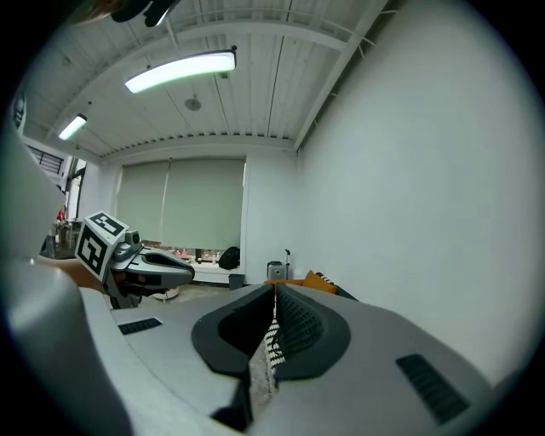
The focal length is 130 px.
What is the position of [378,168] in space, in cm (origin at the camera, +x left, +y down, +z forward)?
(-80.8, -38.6, 78.6)

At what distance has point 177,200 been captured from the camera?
263.0cm

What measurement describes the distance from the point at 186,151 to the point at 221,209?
1702 millimetres

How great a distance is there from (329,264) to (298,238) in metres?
1.118

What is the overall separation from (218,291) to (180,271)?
2.678m

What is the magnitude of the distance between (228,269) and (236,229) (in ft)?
2.825

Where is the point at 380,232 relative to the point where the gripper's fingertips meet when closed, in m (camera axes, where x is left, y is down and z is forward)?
(-0.774, 0.043, 0.656)

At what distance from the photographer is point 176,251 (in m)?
2.584

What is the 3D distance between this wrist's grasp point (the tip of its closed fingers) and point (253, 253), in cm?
252.8

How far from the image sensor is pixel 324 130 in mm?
1638

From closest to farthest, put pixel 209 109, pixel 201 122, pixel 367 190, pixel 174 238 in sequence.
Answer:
pixel 367 190
pixel 209 109
pixel 201 122
pixel 174 238

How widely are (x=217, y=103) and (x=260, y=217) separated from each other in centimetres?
221.3

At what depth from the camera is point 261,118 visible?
204.3 centimetres

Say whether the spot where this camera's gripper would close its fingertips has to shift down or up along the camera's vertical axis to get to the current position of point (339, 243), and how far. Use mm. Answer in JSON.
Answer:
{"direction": "down", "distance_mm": 212}

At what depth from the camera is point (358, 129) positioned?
3.128 ft

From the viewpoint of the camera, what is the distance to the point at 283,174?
267.7cm

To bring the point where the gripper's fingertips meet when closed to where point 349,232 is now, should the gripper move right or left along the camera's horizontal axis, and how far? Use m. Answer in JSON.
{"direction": "right", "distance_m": 0.732}

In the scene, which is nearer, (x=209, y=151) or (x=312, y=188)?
(x=312, y=188)

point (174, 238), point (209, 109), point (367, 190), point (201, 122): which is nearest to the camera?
point (367, 190)

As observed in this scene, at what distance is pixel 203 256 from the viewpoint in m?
2.704

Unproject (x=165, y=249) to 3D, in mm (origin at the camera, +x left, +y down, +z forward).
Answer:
(2574, 733, 2540)

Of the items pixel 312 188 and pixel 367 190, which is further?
pixel 312 188

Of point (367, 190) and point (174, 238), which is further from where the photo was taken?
point (174, 238)

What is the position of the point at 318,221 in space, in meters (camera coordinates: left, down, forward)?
(-0.634, 0.045, 1.747)

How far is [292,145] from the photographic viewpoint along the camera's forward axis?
8.692 ft

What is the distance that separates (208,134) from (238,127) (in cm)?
75.9

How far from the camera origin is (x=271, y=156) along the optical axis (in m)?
2.687
